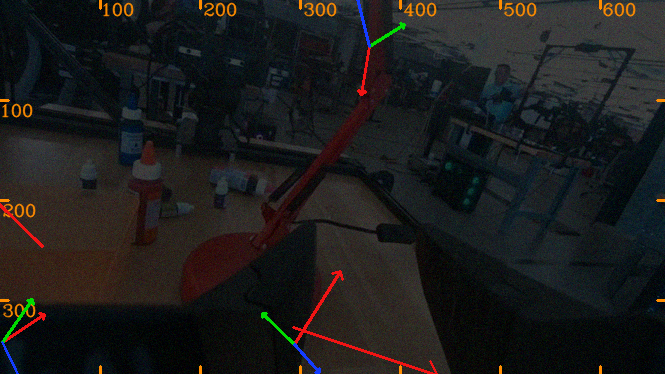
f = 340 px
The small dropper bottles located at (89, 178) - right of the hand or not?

No.

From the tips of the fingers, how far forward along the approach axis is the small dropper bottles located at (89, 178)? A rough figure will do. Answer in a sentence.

Measured along the approach axis, the fingertips are short of the small dropper bottles located at (89, 178) by 10 inches.

